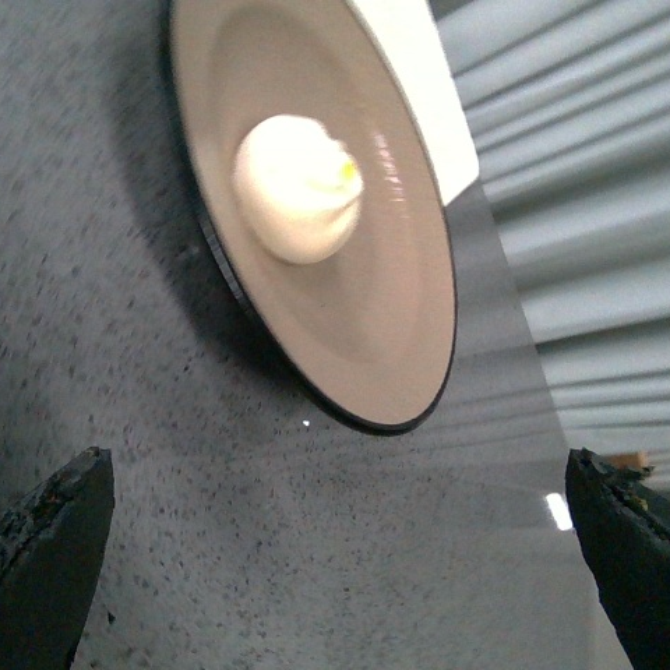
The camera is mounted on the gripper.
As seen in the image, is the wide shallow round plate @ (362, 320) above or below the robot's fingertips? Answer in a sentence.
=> The wide shallow round plate @ (362, 320) appears above the robot's fingertips in the image.
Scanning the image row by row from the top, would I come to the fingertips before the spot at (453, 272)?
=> No.
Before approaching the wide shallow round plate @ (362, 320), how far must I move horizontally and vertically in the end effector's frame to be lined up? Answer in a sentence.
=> To line the gripper up with the wide shallow round plate @ (362, 320) in its own frame, it should move 3.0 cm to the right and 5.8 cm down.
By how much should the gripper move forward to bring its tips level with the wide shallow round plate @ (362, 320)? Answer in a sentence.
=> The forward offset of the wide shallow round plate @ (362, 320) from the gripper's fingertips along the gripper's pointing direction is 16.6 cm.
